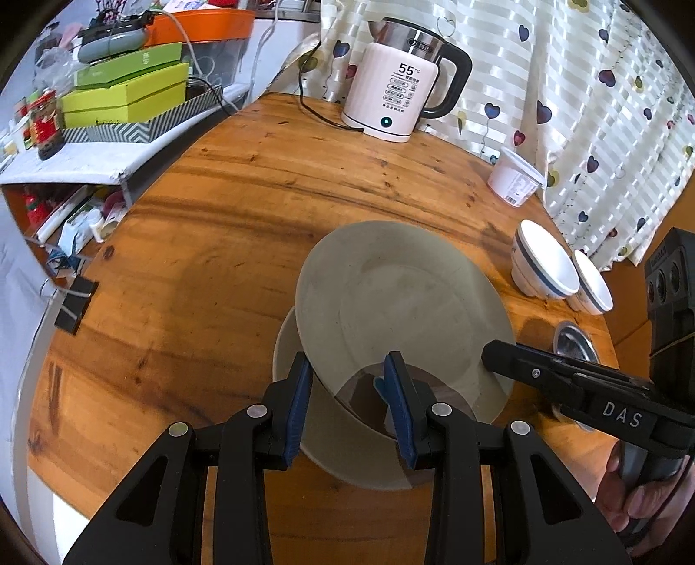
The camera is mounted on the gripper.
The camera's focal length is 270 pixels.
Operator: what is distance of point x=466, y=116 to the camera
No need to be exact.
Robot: 54 cm
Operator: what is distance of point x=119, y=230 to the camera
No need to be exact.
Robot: 18 cm
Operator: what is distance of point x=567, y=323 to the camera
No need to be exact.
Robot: 22 cm
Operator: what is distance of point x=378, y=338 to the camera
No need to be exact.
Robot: 14 cm
